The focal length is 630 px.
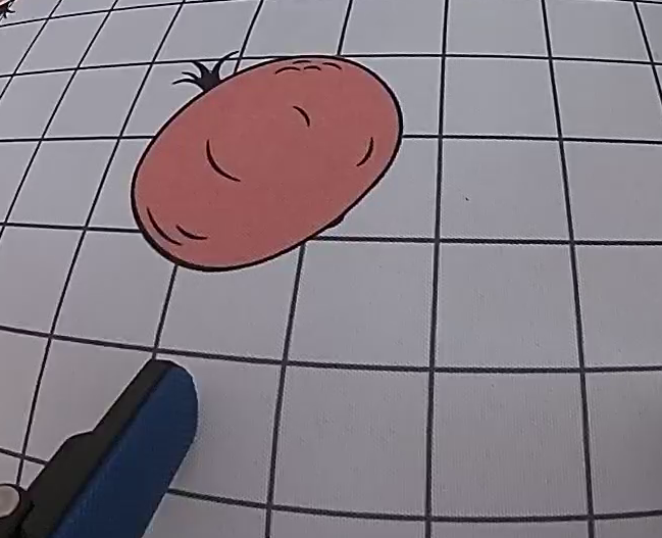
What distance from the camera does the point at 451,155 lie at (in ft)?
0.471

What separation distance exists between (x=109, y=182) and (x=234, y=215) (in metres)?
0.039

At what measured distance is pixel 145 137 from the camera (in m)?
0.163

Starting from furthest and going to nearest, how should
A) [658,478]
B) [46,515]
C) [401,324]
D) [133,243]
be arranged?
[133,243] → [401,324] → [658,478] → [46,515]

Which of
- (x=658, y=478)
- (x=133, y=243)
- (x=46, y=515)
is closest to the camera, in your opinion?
(x=46, y=515)

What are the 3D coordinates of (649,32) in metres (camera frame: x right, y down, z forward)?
(0.090, -0.068, 0.154)

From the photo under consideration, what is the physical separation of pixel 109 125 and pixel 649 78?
0.150m

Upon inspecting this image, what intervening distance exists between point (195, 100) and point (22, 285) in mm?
68

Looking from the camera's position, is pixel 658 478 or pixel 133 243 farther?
pixel 133 243

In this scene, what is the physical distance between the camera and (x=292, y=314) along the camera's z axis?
13.0 centimetres

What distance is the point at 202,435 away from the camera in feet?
0.395

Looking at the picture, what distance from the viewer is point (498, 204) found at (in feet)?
0.443

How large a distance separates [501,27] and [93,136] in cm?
12.0

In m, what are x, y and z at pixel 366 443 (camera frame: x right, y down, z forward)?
(0.006, 0.033, 0.115)

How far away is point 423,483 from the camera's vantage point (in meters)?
0.109

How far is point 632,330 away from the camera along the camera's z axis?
115mm

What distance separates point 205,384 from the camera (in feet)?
0.413

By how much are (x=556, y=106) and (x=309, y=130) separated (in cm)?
6.2

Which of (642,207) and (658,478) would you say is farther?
(642,207)

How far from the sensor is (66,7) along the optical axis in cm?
20.5

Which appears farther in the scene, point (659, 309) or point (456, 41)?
point (456, 41)

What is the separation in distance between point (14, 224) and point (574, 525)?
15.1 centimetres

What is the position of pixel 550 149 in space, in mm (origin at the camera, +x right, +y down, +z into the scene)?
(51, -28, 140)
